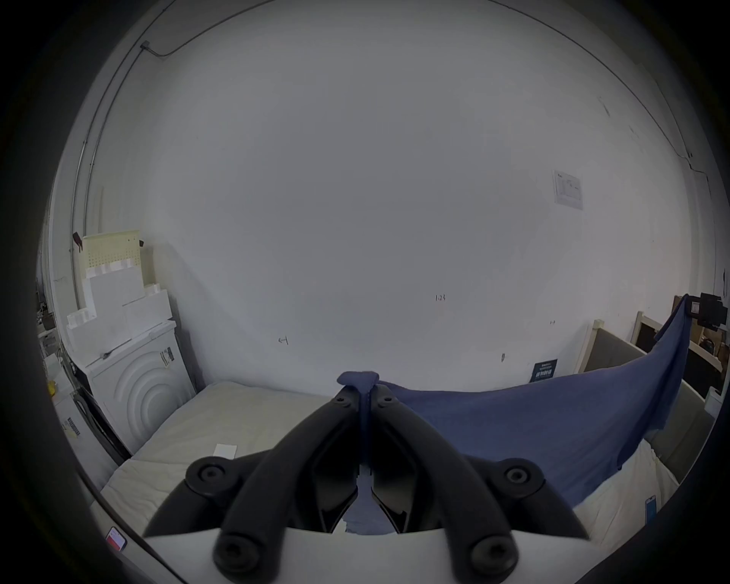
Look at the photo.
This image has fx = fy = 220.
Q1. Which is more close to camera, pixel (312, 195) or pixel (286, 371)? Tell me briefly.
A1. Looks like pixel (312, 195).

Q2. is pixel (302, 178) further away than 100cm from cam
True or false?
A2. False

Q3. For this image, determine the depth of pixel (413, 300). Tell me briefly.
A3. Pixel (413, 300) sits about 78.5cm away.

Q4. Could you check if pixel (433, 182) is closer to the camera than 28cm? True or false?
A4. False

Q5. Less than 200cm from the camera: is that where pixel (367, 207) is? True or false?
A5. True

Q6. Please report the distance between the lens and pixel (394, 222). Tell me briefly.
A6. It's 72.7cm away.

